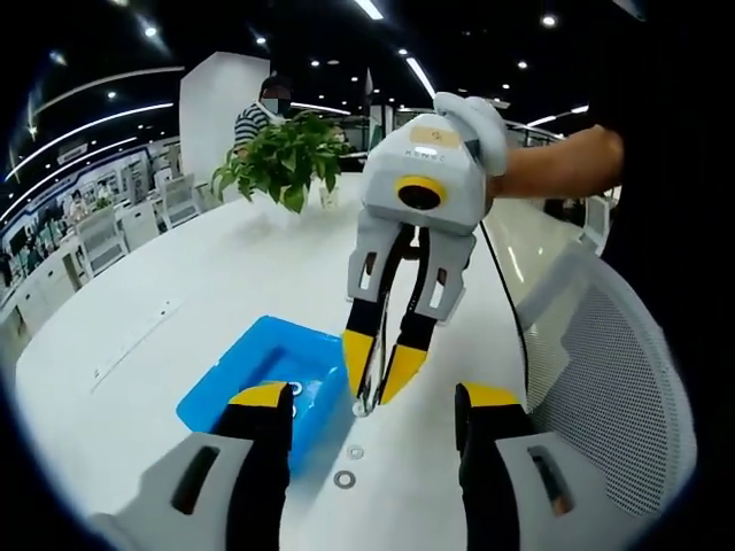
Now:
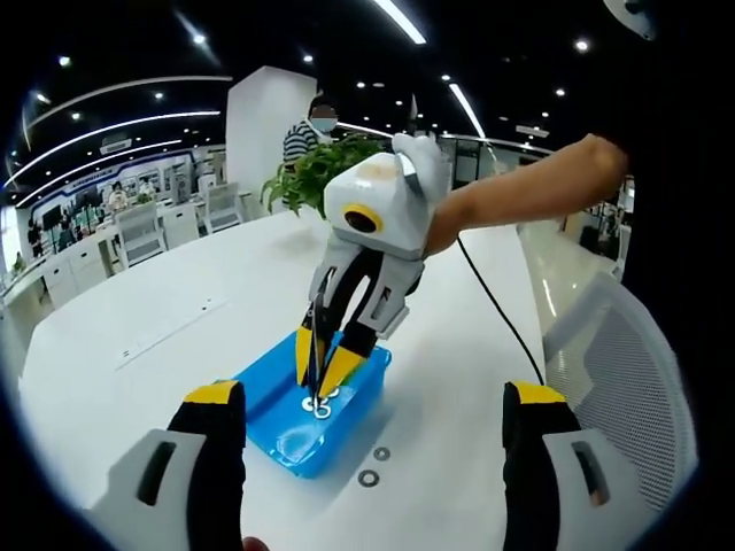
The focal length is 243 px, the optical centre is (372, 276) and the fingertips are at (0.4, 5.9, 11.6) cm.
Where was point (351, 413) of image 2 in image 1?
[321, 410]
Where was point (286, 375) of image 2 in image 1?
[253, 368]
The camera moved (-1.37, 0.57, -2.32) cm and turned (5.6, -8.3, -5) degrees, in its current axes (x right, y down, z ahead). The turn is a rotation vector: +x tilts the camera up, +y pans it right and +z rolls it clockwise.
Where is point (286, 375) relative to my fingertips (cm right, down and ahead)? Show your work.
In image 1: (253, 368)
Lens distortion: too large to triangulate
Depth ≈ 27.1 cm
Right of the camera ≈ -10.7 cm
Down from the camera ≈ 12.4 cm
From the fingertips = (right, down, depth) - fingertips = (-10.7, 12.4, 27.1) - (0.4, 5.9, 11.6) = (-11.1, 6.5, 15.5) cm
Would closing now pinch that exact spot? no
